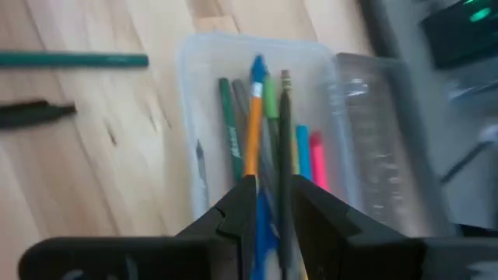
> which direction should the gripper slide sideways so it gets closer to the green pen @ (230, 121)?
left
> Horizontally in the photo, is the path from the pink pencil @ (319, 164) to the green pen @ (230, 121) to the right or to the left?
left
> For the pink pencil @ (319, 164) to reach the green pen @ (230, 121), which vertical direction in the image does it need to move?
up
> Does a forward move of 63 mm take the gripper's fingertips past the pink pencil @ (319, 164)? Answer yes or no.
no
